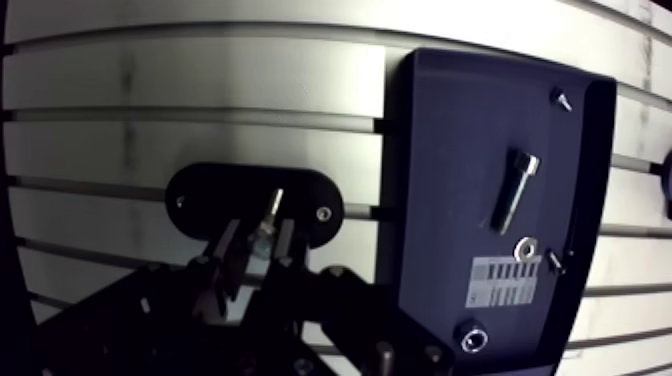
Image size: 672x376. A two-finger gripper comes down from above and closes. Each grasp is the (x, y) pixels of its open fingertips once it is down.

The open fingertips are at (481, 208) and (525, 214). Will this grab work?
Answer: Yes

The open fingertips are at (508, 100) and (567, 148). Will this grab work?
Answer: No

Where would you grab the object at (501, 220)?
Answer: [[489, 183], [530, 200]]

